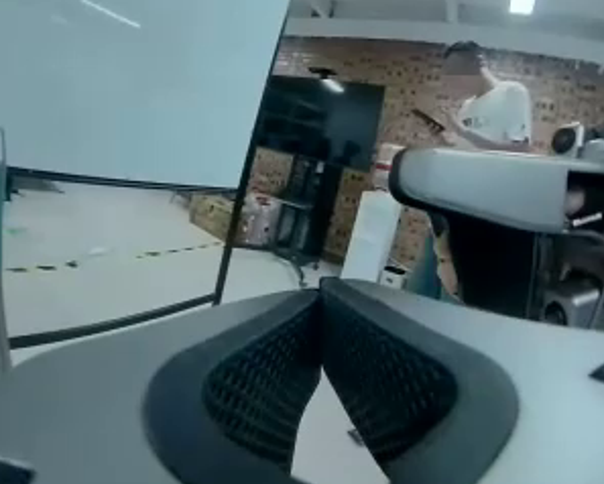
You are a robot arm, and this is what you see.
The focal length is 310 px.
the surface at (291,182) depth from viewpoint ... 2.67 m
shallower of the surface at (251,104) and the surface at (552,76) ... the surface at (251,104)
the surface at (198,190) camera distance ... 0.92 m
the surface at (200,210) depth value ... 3.03 m
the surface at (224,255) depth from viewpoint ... 1.17 m
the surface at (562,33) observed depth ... 1.76 m
